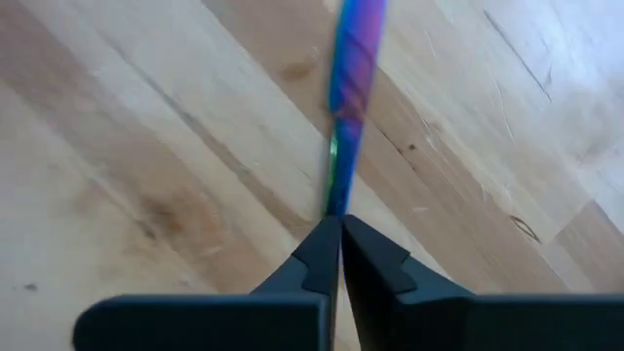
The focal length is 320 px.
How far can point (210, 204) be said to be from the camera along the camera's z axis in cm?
14.7

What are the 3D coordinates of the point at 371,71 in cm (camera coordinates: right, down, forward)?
(3.0, -5.2, 15.6)

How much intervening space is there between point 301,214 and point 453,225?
7.9 cm

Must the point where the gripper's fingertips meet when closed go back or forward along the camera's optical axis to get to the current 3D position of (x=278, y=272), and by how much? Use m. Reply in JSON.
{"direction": "back", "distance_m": 0.042}

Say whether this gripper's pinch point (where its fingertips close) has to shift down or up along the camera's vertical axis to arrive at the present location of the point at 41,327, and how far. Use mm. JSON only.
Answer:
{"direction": "down", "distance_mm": 48}

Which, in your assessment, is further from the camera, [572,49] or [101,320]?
[572,49]

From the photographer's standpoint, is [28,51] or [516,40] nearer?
[28,51]

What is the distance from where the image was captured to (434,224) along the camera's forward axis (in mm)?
162

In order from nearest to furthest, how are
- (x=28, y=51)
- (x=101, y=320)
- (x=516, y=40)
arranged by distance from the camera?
(x=101, y=320)
(x=28, y=51)
(x=516, y=40)

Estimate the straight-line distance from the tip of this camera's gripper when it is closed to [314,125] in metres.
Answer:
0.06

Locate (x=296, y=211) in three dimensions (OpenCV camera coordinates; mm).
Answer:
(-7, 16, 153)

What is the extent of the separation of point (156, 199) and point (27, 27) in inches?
3.58

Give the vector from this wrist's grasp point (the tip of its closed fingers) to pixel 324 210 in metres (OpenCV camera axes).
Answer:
(-0.004, -0.002, 0.045)

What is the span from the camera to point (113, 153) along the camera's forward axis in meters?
0.14

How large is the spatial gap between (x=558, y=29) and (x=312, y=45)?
5.26 inches

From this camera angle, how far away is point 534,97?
0.17 metres

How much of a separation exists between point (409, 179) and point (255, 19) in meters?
0.11

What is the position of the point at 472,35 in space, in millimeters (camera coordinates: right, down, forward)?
(83, -73, 162)

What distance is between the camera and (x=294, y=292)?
58mm

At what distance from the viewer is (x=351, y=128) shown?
0.15 meters

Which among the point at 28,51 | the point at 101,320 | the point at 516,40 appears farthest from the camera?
the point at 516,40

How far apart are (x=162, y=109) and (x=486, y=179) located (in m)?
0.16

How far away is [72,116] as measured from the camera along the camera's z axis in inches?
5.46

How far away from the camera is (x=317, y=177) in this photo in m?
0.15

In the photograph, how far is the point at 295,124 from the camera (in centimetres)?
15.2

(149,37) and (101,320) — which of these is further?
(149,37)

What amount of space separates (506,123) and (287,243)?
5.11 inches
